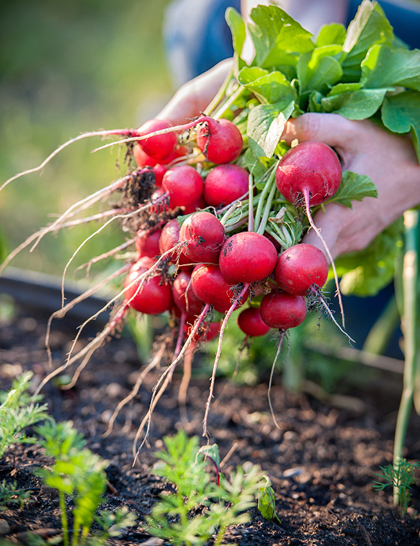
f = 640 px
Q: Width across the red radish near (x=311, y=184), please.
A) 5.4 cm B) 3.5 cm
A: B)
Q: Find the distance between the small green plant near (x=78, y=484) and the red radish near (x=311, y=184).
A) 19.8 cm B) 39.7 cm
A: A)
Q: Please estimate the real-world length of the red radish near (x=311, y=184), taking its longest visible dimension.
A) 10.5 cm B) 90.3 cm C) 21.5 cm D) 44.1 cm
A: A)
Q: Distance of the small green plant near (x=78, y=484) from the lens?
A) 30.4 cm B) 45.5 cm C) 20.3 cm D) 68.1 cm
A: A)
Q: What depth does the camera see the red radish near (x=311, y=184) at?
A) 35.7 cm B) 76.2 cm
A: A)
